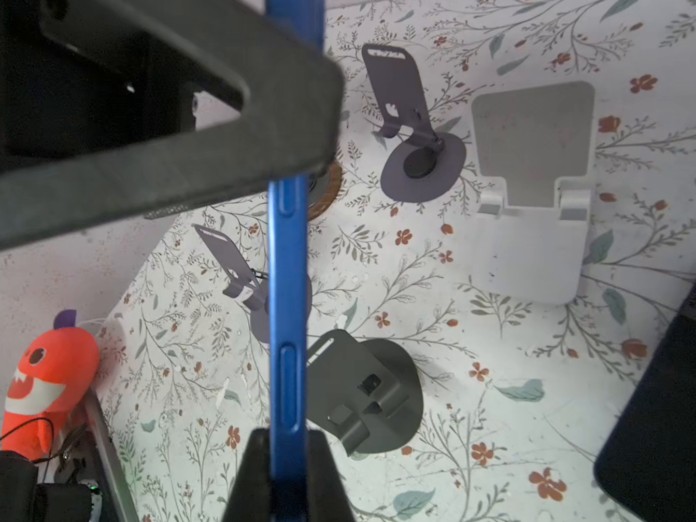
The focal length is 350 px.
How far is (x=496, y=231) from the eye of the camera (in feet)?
1.00

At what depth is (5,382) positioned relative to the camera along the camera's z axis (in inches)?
19.79

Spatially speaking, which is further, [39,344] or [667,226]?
[39,344]

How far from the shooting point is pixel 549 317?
0.27 meters

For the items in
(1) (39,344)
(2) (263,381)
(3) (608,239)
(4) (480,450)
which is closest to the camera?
(4) (480,450)

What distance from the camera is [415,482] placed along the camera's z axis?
26.1 centimetres

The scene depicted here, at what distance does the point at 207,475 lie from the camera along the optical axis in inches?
12.97

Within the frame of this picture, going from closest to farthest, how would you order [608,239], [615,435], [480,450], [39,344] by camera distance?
1. [615,435]
2. [480,450]
3. [608,239]
4. [39,344]

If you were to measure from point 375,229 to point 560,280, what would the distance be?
0.16 metres

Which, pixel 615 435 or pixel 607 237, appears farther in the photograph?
pixel 607 237

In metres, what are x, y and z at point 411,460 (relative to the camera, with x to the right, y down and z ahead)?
(0.043, 0.135, 0.268)

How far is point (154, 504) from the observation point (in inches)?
13.39

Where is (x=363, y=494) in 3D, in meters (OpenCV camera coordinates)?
(0.009, 0.164, 0.271)

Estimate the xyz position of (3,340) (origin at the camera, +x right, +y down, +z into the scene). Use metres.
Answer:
(-0.563, 0.123, 0.482)

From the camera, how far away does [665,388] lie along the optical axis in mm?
230

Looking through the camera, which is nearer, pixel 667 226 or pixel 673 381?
pixel 673 381

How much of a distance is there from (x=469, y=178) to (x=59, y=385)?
542 mm

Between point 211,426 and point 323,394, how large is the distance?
0.20 meters

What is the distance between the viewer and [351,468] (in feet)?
0.92

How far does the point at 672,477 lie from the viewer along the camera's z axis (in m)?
0.21

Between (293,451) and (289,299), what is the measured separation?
31 mm

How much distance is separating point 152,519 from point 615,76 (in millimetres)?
576

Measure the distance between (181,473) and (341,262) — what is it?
10.41 inches
